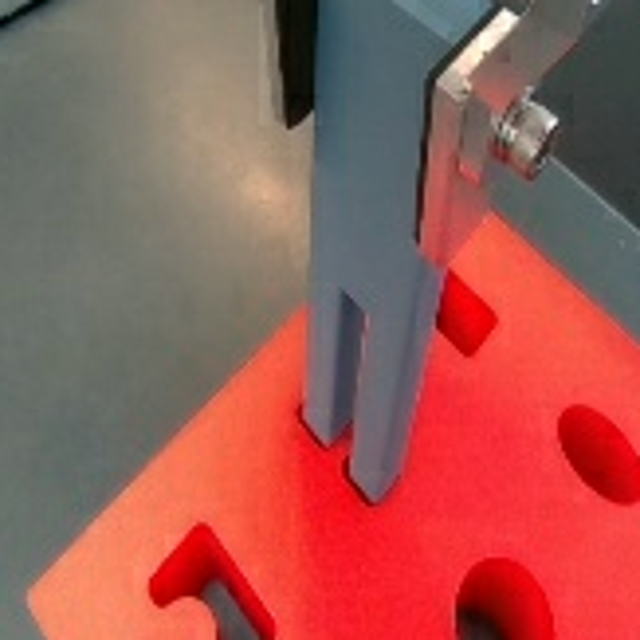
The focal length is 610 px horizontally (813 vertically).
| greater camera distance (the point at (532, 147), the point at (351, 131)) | the point at (351, 131) |
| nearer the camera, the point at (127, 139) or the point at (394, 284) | the point at (394, 284) |
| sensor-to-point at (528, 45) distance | 10.4cm |
